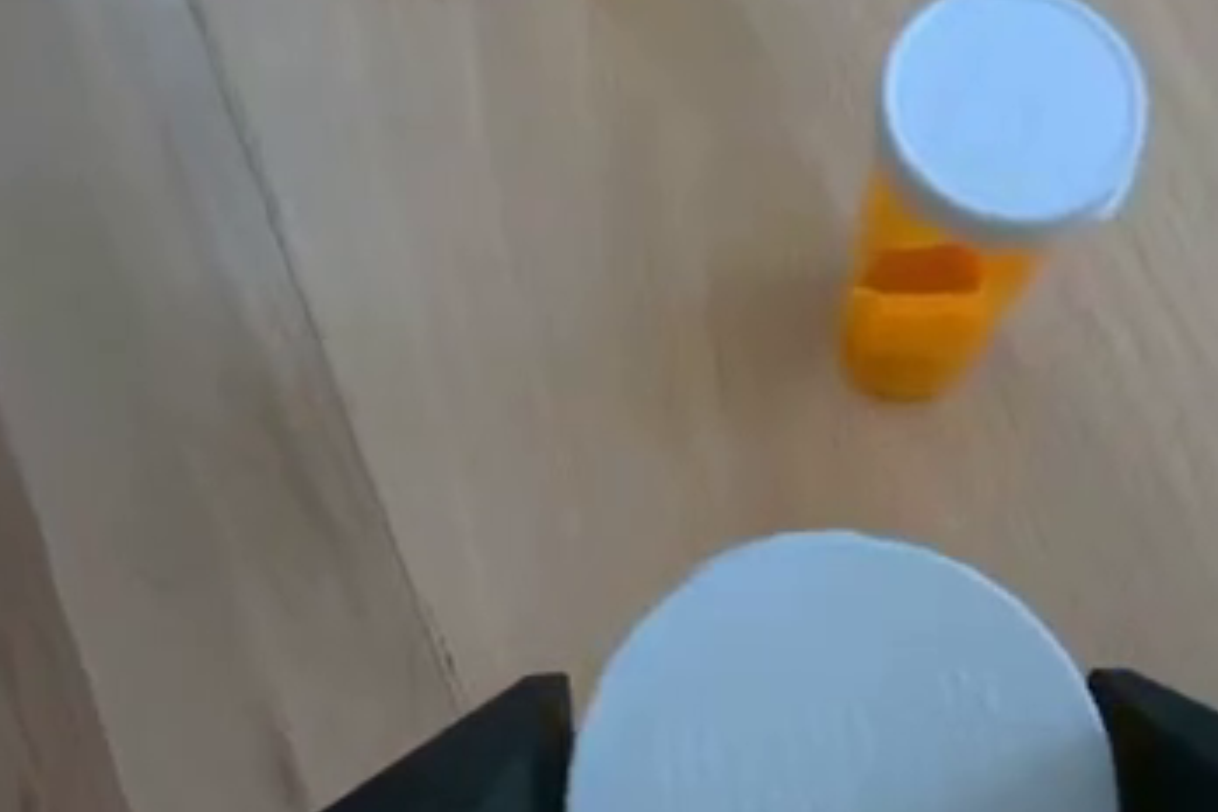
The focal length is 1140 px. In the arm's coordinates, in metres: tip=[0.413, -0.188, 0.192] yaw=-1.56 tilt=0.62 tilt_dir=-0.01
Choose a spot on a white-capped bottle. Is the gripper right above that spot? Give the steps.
White-capped bottle: at (841, 810)
Where the gripper would land: (846, 716)
Error right in the image ≈ -0.002 m
Error up in the image ≈ -0.009 m
Image right, in the arm's axes = (cos(yaw), sin(yaw)) = (cos(-1.56), sin(-1.56)) = (0.011, -1.000)
Image up, in the arm's axes = (-sin(yaw), cos(yaw)) = (1.000, 0.011)
Move = error right * image right + error up * image up = -0.002 * (0.011, -1.000) + (-0.009) * (1.000, 0.011) = (-0.009, 0.002) m
New position = tip + move = (0.413, -0.188) + (-0.009, 0.002) = (0.404, -0.186) m
Length of the move = sqrt((-0.009)^2 + 0.002^2) = 0.009 m
Lined up (within 0.02 m)? 0.009 < 0.02, so yes
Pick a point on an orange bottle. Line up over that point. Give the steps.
Orange bottle: at (943, 243)
Where the gripper would land: (846, 716)
Error right in the image ≈ 0.012 m
Error up in the image ≈ 0.049 m
Image right, in the arm's axes = (cos(yaw), sin(yaw)) = (cos(-1.56), sin(-1.56)) = (0.011, -1.000)
Image up, in the arm's axes = (-sin(yaw), cos(yaw)) = (1.000, 0.011)
Move = error right * image right + error up * image up = 0.012 * (0.011, -1.000) + 0.049 * (1.000, 0.011) = (0.049, -0.011) m
New position = tip + move = (0.413, -0.188) + (0.049, -0.011) = (0.462, -0.199) m
Length of the move = sqrt(0.049^2 + (-0.011)^2) = 0.050 m
Lined up before the move (within 0.02 m)? 0.050 >= 0.02, so no
